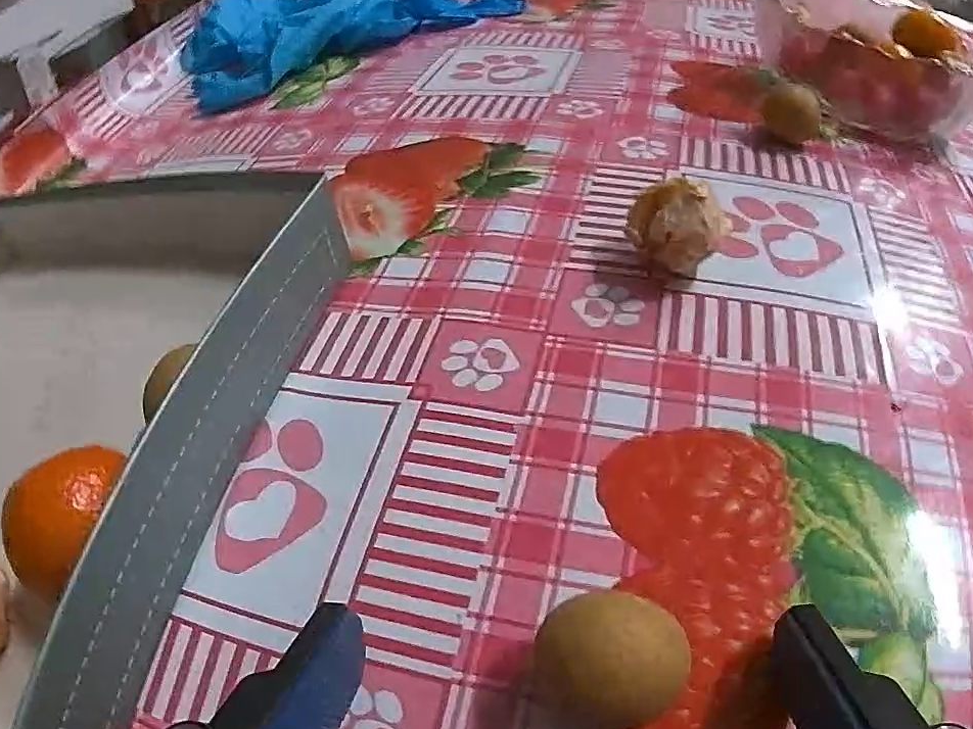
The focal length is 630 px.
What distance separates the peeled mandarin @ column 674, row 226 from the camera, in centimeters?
Around 16.2 centimeters.
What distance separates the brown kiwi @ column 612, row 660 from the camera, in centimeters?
Around 9.9 centimeters.
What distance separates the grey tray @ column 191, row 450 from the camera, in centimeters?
Around 12.3 centimeters.
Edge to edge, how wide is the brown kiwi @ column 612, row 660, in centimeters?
Around 2.7 centimeters.
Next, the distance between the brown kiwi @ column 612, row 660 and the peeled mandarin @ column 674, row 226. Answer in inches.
Around 4.5 inches.
